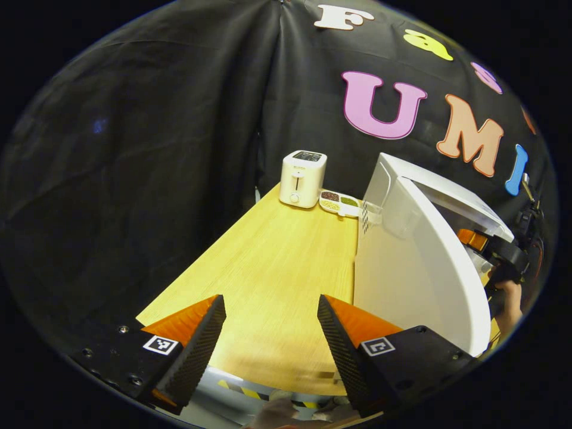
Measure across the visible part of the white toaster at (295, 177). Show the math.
Actual size: about 12.9 cm
Opposite edges: (281, 175), (322, 182)
Apparent size = sqrt((322 - 281)^2 + (182 - 175)^2) = 42 px
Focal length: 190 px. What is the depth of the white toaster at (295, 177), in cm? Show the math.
Depth = focal length * actual size / apparent size = 190 * 12.9 / 42 = 58.4 cm
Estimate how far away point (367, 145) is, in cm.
61.8
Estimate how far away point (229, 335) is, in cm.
23.0
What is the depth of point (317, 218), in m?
0.56
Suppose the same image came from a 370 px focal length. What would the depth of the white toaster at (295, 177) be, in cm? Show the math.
Depth = focal length * actual size / apparent size = 370 * 12.9 / 42 = 113.6 cm
